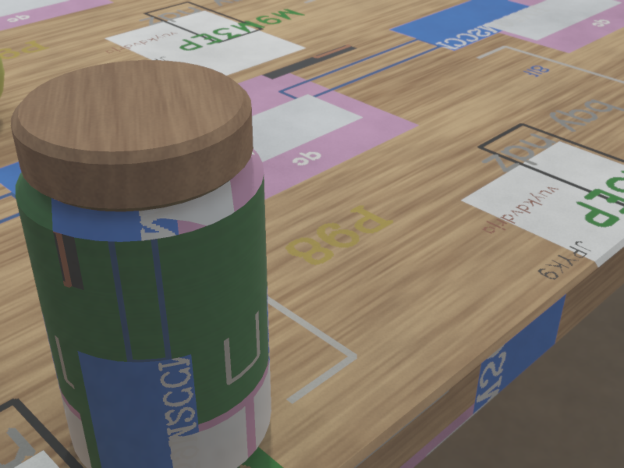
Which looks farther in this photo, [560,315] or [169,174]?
[560,315]

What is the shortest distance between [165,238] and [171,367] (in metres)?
0.038

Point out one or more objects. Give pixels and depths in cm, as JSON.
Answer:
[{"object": "jar", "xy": [149, 260], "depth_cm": 18.0}]

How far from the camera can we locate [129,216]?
17.8cm

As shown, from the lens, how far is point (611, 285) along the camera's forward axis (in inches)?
13.82

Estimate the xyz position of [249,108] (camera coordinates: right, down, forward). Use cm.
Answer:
(-1.5, -3.0, 19.1)

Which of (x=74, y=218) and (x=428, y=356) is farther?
(x=428, y=356)

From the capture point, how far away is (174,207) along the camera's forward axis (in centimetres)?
18.0

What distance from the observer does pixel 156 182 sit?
0.567 feet

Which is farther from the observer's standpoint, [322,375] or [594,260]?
[594,260]

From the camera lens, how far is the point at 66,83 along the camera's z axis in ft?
0.655

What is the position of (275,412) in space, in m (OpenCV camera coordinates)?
(-0.012, 0.057, 0.257)

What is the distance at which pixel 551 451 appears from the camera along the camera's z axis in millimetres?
1090

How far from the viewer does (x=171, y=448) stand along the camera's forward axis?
8.42 inches

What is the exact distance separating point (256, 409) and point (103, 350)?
5.3cm

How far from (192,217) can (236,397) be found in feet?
0.198

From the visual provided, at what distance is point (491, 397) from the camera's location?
30.0cm

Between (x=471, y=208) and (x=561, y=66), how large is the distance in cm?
19.3
